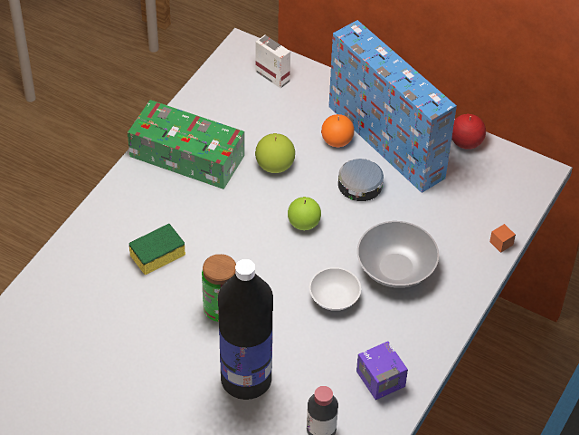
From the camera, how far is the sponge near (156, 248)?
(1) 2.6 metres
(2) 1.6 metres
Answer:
(1) 2.6 metres
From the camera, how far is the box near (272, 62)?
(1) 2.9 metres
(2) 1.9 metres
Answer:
(1) 2.9 metres
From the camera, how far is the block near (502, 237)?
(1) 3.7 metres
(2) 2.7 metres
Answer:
(2) 2.7 metres
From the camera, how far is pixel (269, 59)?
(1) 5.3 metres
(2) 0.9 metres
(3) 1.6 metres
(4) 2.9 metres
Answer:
(4) 2.9 metres
